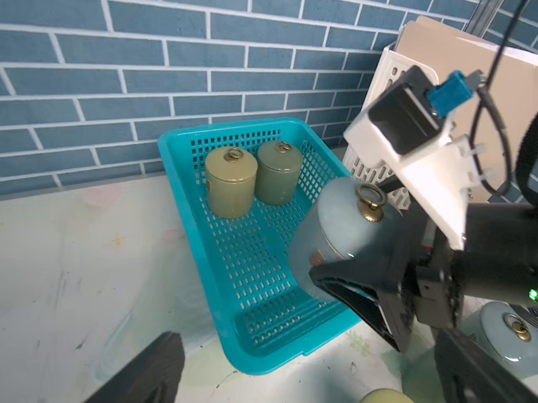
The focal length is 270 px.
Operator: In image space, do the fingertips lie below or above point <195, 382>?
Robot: Above
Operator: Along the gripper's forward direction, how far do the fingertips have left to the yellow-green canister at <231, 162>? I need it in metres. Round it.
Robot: 0.32 m
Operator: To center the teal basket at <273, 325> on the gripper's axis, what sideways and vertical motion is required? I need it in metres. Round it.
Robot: Left: 0.05 m / down: 0.23 m
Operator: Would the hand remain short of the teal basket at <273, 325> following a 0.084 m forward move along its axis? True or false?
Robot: True
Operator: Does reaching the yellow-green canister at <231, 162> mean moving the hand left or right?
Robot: Left
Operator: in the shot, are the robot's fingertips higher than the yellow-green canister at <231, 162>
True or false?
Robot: False
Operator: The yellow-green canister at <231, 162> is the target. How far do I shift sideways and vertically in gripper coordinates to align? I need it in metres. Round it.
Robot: Left: 0.12 m / down: 0.07 m
